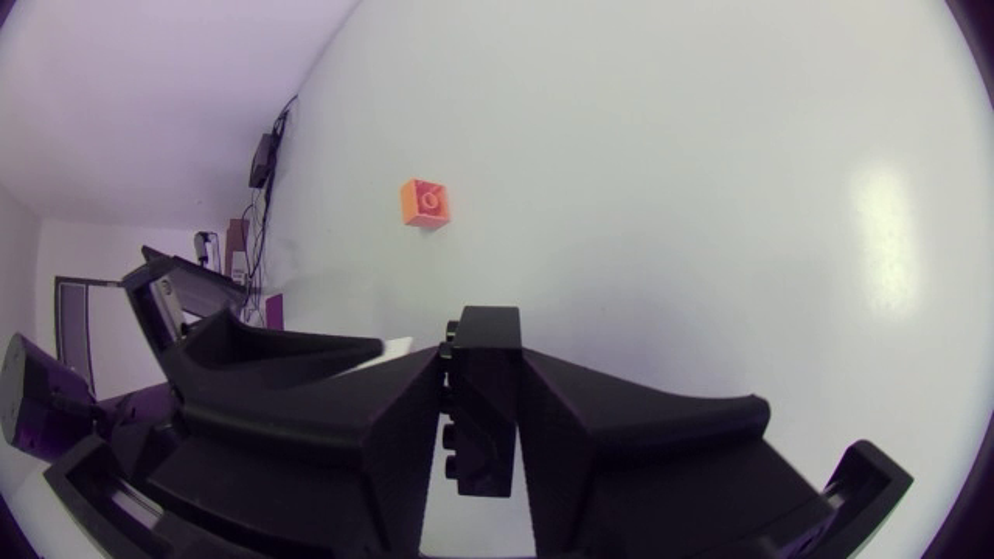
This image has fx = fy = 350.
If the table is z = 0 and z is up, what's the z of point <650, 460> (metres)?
0.117

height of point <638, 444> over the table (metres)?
0.119

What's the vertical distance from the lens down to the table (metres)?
0.168

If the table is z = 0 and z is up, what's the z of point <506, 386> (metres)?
0.083

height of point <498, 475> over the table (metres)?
0.079

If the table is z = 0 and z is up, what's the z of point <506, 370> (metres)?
0.084

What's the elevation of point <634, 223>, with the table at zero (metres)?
0.000

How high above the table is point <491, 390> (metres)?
0.086

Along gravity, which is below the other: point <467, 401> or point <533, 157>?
point <533, 157>

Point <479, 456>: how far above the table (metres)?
0.085

